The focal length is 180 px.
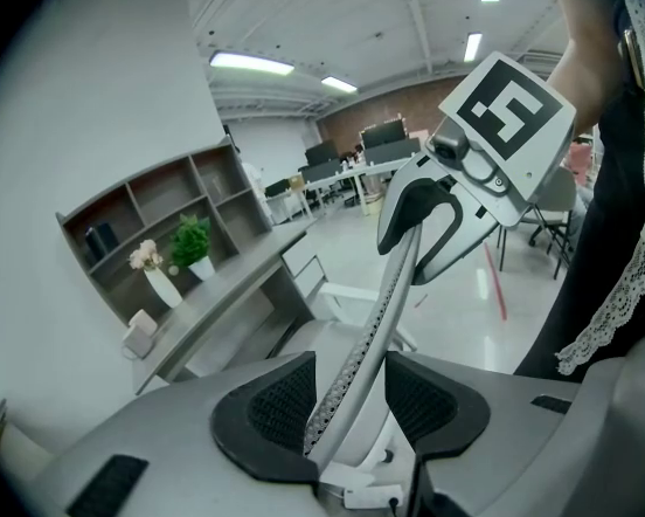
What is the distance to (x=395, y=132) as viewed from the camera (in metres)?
1.976

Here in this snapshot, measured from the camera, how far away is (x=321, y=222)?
3.437 meters

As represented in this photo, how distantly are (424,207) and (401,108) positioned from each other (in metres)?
5.656

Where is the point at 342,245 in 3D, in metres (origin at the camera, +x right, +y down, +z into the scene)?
(0.263, -0.176, 2.270)

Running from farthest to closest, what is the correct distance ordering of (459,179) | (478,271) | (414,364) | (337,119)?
(337,119)
(478,271)
(459,179)
(414,364)

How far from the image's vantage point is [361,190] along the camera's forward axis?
8.809 feet

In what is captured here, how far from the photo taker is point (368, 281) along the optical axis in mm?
1485

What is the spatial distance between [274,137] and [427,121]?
4.042 m

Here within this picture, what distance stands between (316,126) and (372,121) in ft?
6.252

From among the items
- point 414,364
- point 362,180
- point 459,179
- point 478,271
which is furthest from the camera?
point 362,180

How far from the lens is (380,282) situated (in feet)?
4.657

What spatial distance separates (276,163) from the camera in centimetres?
428.6

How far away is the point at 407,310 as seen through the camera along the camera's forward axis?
40.98 inches

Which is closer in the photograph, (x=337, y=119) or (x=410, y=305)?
(x=410, y=305)

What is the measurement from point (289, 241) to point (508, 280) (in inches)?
56.62

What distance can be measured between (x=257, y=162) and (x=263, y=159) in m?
0.194

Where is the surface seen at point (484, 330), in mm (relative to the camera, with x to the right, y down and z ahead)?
(870, 389, 679)

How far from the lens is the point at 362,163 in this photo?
2475 mm

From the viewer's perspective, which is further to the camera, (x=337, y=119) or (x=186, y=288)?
(x=337, y=119)

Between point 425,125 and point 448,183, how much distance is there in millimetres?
5509

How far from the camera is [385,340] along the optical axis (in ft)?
0.301

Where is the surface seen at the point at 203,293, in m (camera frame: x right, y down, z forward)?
(-0.486, 0.134, 0.656)

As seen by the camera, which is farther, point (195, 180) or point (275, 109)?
point (275, 109)
